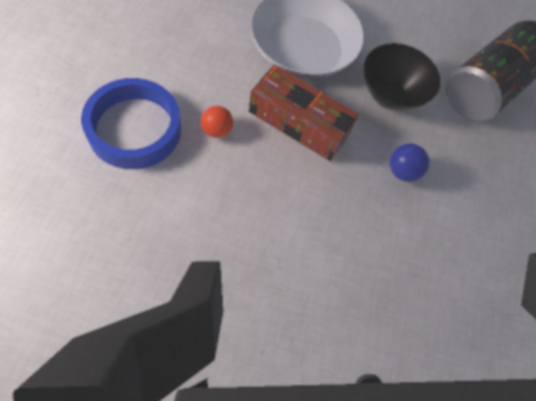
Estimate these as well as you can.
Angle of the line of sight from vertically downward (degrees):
25
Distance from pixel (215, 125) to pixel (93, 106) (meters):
0.120
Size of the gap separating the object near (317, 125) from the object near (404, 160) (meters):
0.050
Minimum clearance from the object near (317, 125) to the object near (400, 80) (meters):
0.031
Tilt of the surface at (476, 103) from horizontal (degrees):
90
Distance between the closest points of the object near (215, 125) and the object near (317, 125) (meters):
0.025
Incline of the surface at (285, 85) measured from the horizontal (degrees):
0
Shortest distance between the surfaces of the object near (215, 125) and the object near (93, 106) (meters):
0.021
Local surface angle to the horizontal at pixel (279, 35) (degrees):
0
